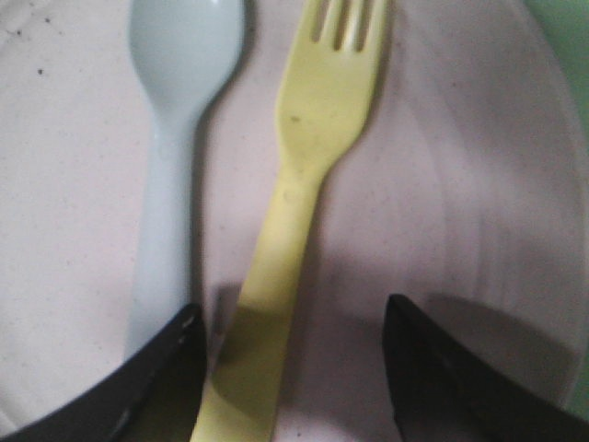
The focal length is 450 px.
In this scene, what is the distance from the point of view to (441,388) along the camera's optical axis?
2.99 inches

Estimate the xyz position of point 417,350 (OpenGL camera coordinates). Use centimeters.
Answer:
(2.4, -2.7, -8.9)

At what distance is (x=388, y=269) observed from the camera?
0.126 meters

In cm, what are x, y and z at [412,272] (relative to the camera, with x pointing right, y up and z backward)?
(3.4, -1.7, -12.6)

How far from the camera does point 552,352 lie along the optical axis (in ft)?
0.346

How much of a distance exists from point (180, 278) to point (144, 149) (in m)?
0.038

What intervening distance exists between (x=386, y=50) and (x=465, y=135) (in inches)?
1.21

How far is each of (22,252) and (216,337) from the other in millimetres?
63

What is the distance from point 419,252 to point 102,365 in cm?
9.7

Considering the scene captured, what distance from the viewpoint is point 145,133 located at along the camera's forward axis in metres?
0.130

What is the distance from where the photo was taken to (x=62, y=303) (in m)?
0.134

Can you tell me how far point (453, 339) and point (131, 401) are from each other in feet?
0.198

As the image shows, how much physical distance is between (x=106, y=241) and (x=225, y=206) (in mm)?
37

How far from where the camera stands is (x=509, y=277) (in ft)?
0.375

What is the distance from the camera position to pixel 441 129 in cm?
12.1

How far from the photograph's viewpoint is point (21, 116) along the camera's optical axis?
0.435ft

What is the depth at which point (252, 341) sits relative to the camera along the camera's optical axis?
123 mm

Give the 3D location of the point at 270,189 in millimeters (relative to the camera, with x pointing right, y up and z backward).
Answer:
(-6, 6, -128)
